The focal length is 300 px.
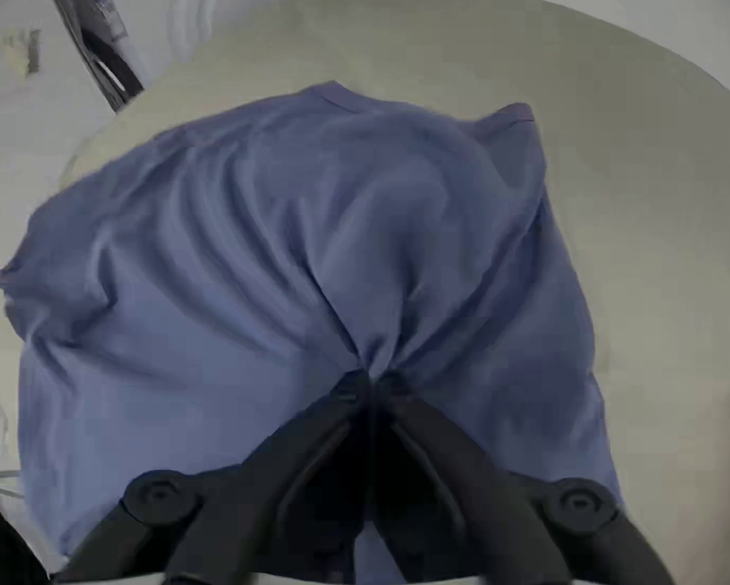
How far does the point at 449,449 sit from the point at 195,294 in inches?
5.87

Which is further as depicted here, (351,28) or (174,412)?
(351,28)

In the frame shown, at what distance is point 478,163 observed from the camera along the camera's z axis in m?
0.146

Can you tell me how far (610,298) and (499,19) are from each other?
43.0 centimetres

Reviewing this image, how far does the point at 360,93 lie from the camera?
19.8 centimetres

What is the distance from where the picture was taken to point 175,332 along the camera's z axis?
0.503 ft

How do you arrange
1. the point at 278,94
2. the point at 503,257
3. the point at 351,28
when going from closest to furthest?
the point at 503,257, the point at 278,94, the point at 351,28

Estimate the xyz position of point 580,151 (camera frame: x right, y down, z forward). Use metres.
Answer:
(0.150, -0.093, 0.156)

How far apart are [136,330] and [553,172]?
281 millimetres

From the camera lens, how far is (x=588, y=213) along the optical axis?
0.137m

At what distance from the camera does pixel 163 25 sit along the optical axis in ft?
1.074

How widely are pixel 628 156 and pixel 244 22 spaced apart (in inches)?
24.01

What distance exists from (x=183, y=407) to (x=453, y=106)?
0.866 ft

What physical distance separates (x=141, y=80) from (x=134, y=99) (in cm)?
20.8

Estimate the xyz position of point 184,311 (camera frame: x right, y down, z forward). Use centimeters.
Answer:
(-10.3, 1.4, 15.4)

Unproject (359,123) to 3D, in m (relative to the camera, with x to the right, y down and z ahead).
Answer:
(-0.004, -0.105, 0.167)

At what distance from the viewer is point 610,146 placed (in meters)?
0.156

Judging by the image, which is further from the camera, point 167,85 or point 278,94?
point 167,85

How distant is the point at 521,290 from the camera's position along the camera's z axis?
0.441 ft

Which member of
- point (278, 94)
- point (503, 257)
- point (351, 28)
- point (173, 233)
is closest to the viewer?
point (503, 257)

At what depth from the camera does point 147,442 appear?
13.9cm

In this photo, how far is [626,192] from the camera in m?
0.139

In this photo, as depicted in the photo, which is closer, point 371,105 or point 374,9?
point 371,105
